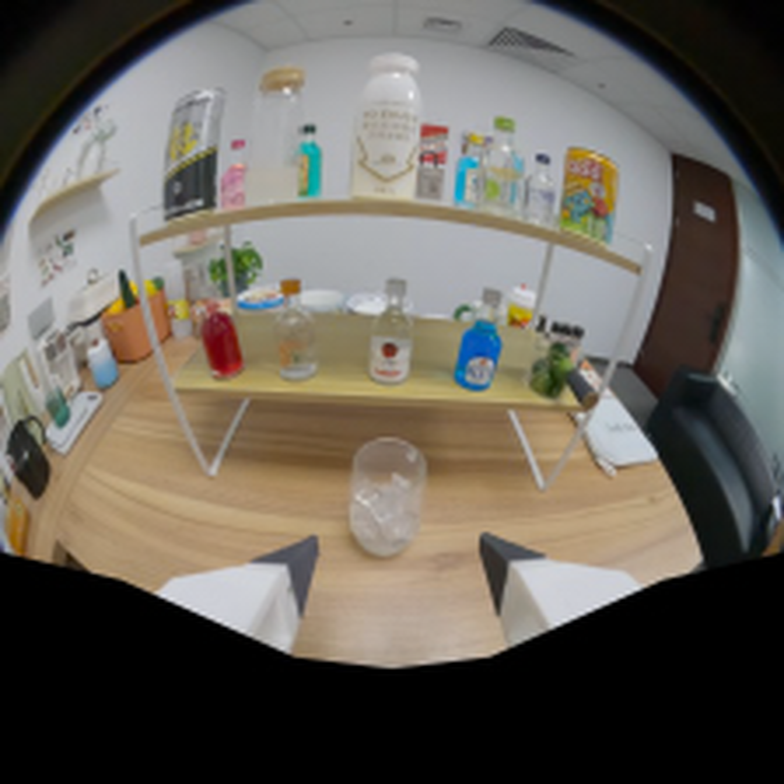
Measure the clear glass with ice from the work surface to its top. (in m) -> 0.134 m
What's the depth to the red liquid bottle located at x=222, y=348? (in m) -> 0.263 m
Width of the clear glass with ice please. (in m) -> 0.058 m
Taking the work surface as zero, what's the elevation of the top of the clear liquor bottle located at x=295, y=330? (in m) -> 0.250 m
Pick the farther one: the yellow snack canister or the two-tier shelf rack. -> the two-tier shelf rack
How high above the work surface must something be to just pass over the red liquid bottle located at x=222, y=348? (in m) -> 0.235 m
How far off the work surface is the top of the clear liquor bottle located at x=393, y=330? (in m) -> 0.237 m
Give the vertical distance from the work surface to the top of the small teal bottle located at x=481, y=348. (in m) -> 0.235 m
